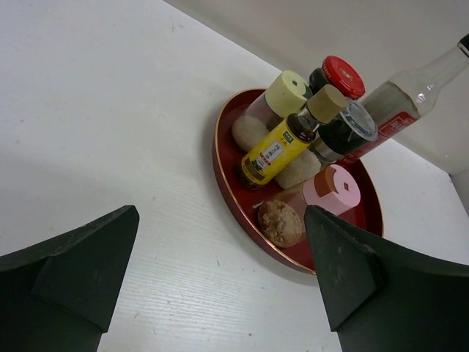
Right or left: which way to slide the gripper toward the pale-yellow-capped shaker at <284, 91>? Right, as far as I can tell.
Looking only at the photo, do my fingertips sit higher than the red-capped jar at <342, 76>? No.
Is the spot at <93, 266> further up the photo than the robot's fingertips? No.
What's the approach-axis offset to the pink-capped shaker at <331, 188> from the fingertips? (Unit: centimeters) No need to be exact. About 8 cm along the axis.
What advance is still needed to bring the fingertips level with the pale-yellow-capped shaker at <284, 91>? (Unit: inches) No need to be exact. The pale-yellow-capped shaker at <284, 91>: 8 in.
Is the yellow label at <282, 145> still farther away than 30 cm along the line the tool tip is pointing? No
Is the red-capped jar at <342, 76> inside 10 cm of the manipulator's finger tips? No
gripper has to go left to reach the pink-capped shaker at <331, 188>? No
